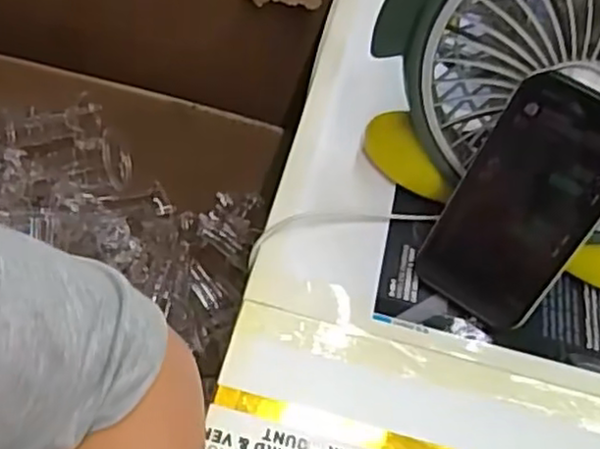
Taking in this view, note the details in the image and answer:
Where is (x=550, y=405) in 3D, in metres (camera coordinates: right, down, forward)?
(0.149, 0.110, 0.430)

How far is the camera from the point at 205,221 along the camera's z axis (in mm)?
793

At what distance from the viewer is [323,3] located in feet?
2.302

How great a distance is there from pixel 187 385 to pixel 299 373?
0.375ft

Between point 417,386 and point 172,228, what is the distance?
0.474 metres

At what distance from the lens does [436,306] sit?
0.461 m

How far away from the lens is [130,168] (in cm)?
78.6

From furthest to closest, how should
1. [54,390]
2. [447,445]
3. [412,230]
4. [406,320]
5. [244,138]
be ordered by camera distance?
[244,138] → [412,230] → [406,320] → [447,445] → [54,390]

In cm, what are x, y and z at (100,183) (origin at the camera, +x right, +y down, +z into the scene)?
(-22.8, -4.6, 77.1)

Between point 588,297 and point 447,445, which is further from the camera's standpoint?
point 588,297

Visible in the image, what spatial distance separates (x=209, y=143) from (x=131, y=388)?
518 millimetres

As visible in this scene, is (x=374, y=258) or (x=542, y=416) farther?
(x=374, y=258)

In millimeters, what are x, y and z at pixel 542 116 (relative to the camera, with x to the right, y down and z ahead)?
(132, -59, 403)

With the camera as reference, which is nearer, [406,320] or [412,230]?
[406,320]

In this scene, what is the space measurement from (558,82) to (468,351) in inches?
6.59

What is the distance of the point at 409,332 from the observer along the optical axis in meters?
0.445

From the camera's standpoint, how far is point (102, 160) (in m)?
0.771

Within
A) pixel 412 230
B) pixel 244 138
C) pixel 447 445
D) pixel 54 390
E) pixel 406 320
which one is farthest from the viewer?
pixel 244 138

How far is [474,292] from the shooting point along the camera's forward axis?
0.458 metres

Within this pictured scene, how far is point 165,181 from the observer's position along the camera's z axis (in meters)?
0.831

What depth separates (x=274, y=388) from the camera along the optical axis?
1.334 ft

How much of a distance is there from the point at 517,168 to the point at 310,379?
0.567 ft

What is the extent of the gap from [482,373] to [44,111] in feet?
1.855
